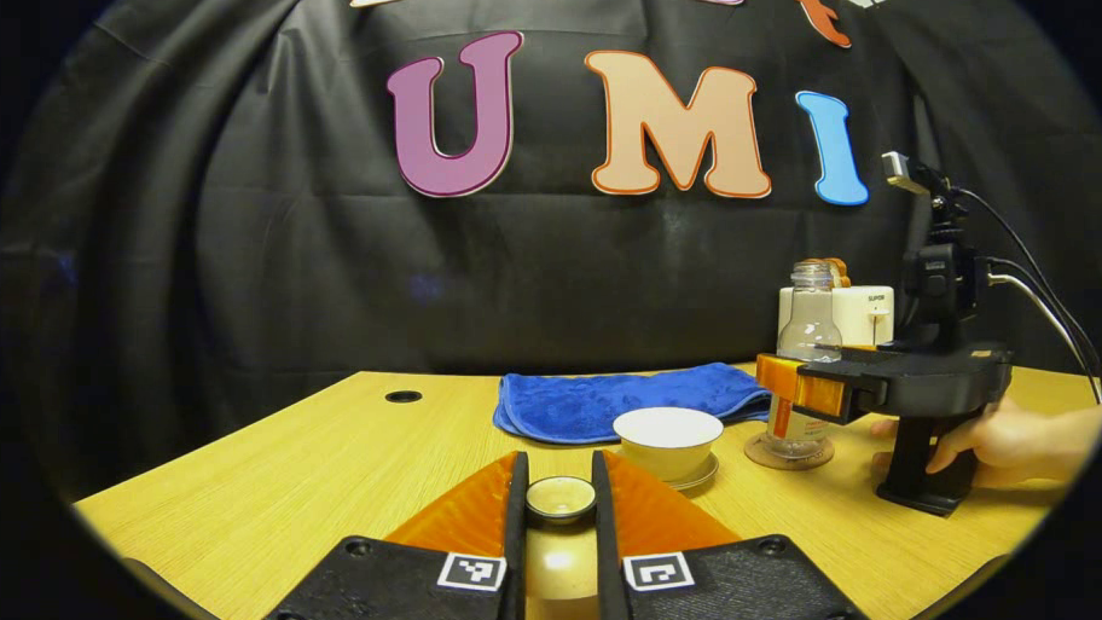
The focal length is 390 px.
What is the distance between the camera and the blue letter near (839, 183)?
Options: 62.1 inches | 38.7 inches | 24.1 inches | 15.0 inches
24.1 inches
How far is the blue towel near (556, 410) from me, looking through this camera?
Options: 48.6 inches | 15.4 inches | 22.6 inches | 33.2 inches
15.4 inches
